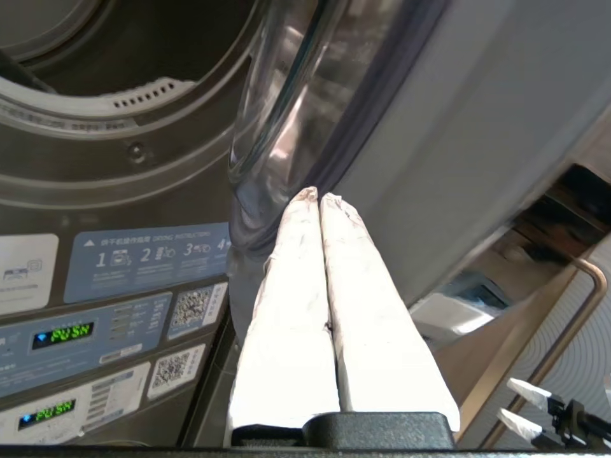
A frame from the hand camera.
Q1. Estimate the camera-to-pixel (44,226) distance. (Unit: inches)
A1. 15.9 inches

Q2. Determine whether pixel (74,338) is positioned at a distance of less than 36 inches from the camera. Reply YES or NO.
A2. YES

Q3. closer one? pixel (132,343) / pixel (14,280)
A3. Pixel (14,280)

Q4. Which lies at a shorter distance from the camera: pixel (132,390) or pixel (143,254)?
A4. Pixel (143,254)

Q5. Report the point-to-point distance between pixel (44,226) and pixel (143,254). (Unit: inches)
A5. 5.2 inches

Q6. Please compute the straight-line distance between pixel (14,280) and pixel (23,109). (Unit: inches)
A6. 6.7 inches

